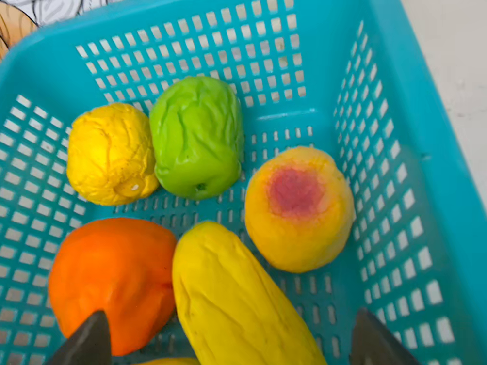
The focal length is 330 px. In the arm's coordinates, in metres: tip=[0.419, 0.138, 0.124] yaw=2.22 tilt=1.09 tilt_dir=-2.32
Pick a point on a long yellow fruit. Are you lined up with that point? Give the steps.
Long yellow fruit: pixel (247, 312)
Spot straight below the gripper: (273, 347)
Gap right in the image ~ -0.012 m
Gap up in the image ~ 0.014 m
Image right, in the arm's axes = (cos(yaw), sin(yaw)) = (cos(2.22), sin(2.22)) = (-0.605, 0.797)
Image up, in the arm's axes = (-sin(yaw), cos(yaw)) = (-0.797, -0.605)
Move = gap right * image right + gap up * image up = -0.012 * (-0.605, 0.797) + 0.014 * (-0.797, -0.605) = (-0.004, -0.018) m
New position = tip + move = (0.419, 0.138) + (-0.004, -0.018) = (0.415, 0.120) m
Length of the move = sqrt((-0.004)**2 + (-0.018)**2) = 0.018 m
Lined up (within 0.02 m)? 0.018 < 0.02, so yes
